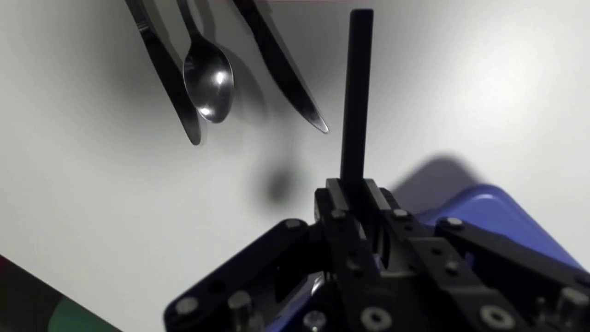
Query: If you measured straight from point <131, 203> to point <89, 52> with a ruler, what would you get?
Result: Straight line: 14.8 cm.
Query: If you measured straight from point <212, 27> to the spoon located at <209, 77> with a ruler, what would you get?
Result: Straight line: 3.7 cm.
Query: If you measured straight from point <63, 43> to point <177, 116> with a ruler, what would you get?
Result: Straight line: 10.5 cm.
